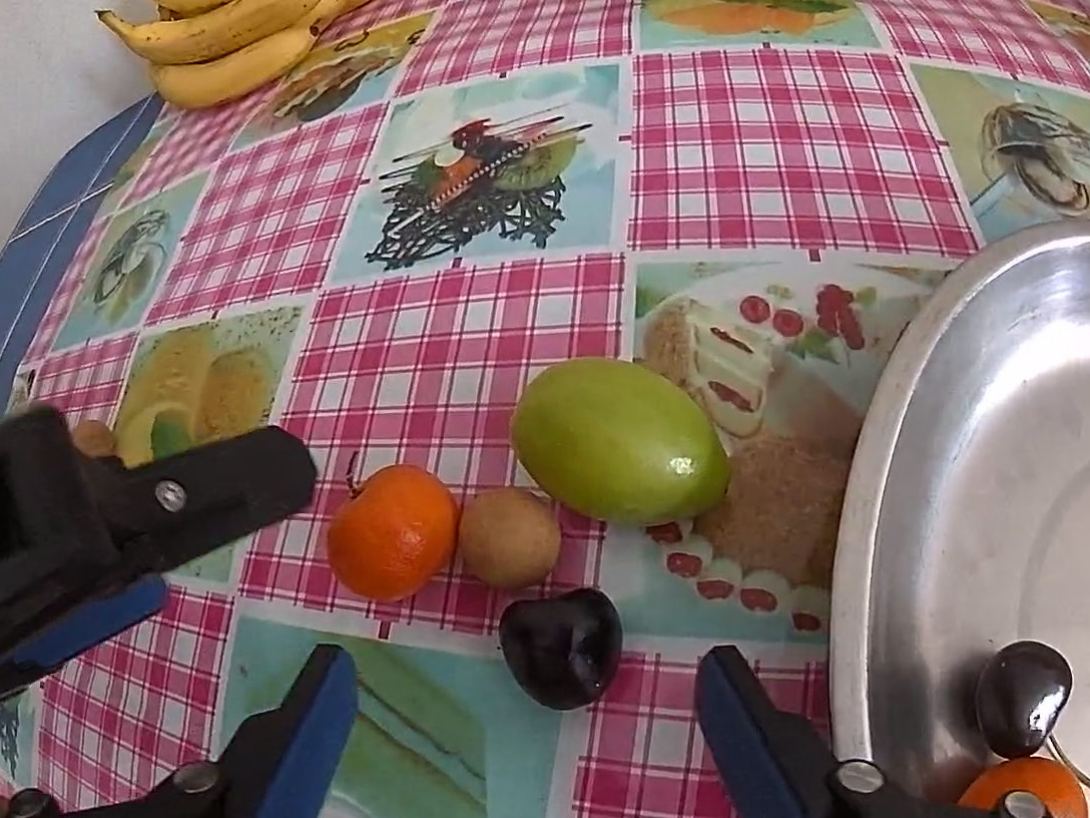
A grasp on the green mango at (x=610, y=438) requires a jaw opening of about 0.038 metres.
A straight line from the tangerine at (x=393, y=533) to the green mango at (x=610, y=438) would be 0.058 metres long.
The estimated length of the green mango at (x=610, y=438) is 0.055 metres.
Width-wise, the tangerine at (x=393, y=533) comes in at 0.033 metres.
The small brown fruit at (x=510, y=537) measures 0.026 metres across.
